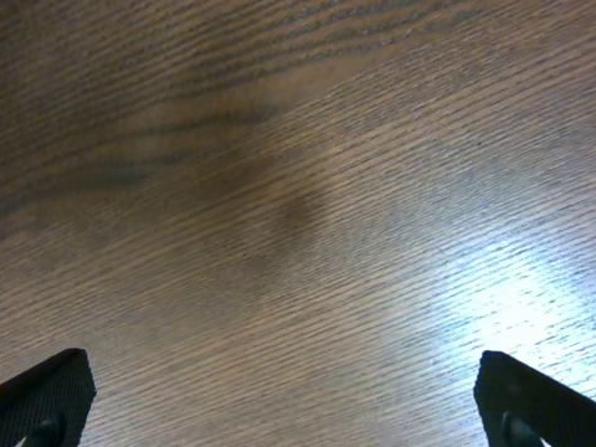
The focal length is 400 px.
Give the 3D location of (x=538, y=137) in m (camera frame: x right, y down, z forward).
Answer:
(0.084, -0.030, 0.143)

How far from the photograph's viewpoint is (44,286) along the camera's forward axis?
0.503ft

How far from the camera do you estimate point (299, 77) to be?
0.14m

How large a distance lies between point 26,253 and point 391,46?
0.15 meters

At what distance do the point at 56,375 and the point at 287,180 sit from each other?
9.3cm

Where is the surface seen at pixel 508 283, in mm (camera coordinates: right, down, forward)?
(79, 23, 154)

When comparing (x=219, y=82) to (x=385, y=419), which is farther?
(x=385, y=419)

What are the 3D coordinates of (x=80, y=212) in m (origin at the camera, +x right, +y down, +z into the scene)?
(-0.082, -0.004, 0.148)

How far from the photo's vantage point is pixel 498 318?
0.514ft

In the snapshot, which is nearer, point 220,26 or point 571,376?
point 220,26

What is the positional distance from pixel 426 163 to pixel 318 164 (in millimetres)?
38

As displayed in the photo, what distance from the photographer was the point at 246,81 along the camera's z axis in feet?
0.46

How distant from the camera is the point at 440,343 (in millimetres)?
159

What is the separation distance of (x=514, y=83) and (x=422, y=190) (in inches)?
1.84

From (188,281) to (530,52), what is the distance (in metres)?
0.14

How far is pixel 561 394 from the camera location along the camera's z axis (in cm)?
7.2

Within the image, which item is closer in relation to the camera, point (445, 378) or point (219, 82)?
point (219, 82)

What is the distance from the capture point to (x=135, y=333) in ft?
0.52

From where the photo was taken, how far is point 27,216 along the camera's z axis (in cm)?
14.8

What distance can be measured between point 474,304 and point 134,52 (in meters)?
0.15

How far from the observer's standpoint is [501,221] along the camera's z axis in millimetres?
149
